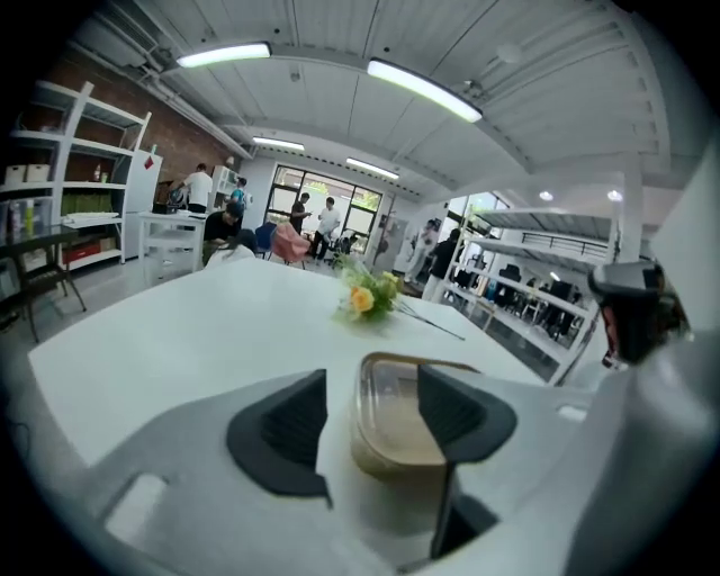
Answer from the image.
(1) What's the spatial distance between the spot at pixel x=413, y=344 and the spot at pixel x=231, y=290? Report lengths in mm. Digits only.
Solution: 385
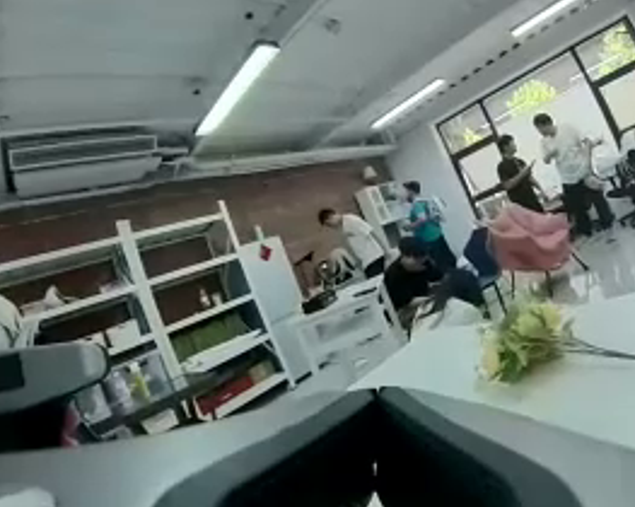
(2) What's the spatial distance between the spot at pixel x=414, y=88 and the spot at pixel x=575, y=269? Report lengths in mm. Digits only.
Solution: 2893
